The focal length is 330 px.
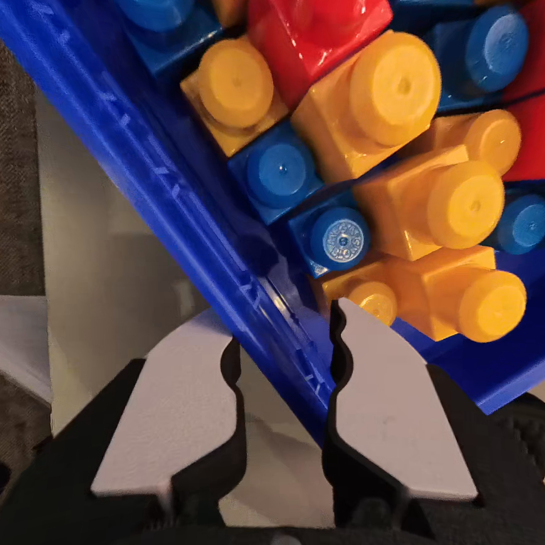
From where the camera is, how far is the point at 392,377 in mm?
84

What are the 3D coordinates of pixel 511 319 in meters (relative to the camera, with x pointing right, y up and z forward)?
(0.088, -0.018, 0.117)

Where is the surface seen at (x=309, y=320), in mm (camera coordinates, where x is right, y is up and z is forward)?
(24, -31, 200)

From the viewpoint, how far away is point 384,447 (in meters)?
0.064

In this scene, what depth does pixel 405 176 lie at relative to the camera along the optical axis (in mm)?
122

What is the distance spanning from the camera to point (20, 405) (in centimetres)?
92.8

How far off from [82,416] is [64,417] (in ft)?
0.553

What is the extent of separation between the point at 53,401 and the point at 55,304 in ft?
0.206

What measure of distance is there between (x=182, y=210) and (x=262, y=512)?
24.2 cm

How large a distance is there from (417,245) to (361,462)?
0.291ft

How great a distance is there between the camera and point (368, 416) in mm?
72

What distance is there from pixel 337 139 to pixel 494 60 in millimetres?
74

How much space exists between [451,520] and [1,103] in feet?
3.436

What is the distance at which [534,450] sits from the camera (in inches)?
9.16

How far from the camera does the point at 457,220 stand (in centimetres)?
10.7

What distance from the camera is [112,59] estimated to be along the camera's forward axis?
151mm

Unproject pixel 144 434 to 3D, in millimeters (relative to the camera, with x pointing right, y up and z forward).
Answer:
(-27, -35, 69)

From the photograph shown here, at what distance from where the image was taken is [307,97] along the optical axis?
4.67 inches
